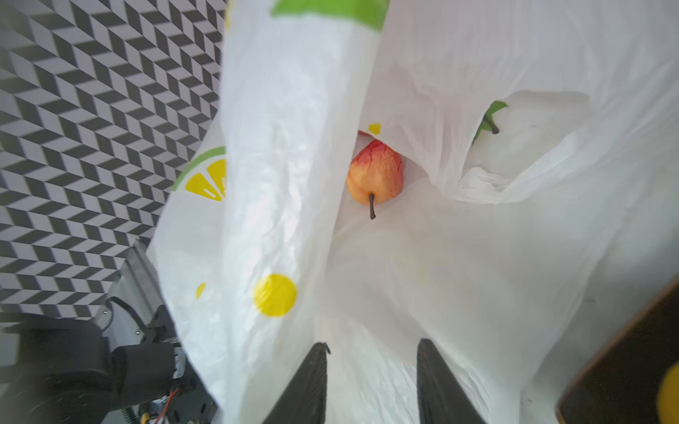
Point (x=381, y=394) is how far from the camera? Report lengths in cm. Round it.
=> Roughly 19 cm
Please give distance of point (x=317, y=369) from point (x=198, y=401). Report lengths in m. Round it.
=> Roughly 0.29 m
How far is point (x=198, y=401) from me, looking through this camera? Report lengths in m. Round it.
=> Roughly 0.27 m
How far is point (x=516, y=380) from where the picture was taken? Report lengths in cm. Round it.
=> Roughly 15 cm
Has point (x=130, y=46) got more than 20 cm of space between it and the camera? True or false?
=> True
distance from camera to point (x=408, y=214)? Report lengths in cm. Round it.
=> Roughly 21 cm
